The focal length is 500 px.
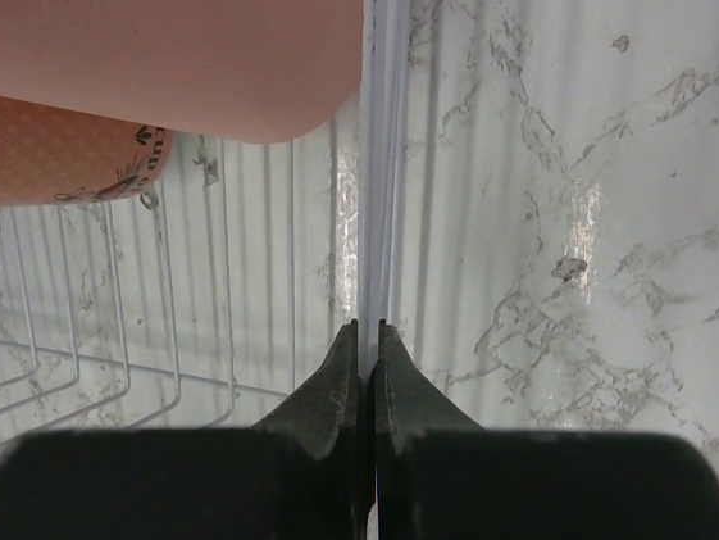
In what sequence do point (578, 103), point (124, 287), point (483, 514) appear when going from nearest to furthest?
point (483, 514), point (578, 103), point (124, 287)

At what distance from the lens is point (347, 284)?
22.4 centimetres

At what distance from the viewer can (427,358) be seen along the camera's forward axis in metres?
0.222

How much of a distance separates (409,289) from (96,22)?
147 mm

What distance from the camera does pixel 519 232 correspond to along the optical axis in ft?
0.643

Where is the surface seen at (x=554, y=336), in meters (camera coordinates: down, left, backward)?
(0.027, -0.080, -0.203)

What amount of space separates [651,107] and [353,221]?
0.120 m

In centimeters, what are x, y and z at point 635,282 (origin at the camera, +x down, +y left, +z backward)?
(0.5, -10.6, -18.8)

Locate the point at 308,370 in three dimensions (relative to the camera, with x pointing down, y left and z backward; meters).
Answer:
(0.048, 0.025, -0.242)

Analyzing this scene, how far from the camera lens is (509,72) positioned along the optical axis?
181mm

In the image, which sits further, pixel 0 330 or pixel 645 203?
pixel 0 330

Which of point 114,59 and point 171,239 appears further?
point 171,239

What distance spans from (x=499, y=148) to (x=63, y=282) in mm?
236

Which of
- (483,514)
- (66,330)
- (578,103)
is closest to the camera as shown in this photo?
(483,514)

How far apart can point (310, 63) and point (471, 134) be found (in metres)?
0.067

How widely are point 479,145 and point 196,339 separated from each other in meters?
0.167

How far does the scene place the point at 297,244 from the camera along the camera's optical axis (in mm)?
226

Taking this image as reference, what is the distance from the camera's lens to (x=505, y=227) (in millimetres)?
197

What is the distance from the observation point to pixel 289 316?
0.237 m

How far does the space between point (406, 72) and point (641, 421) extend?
170 millimetres

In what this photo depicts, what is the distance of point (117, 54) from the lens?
11.4 cm

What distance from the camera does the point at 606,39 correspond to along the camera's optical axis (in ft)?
0.556

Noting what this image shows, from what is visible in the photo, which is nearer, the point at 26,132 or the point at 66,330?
the point at 26,132
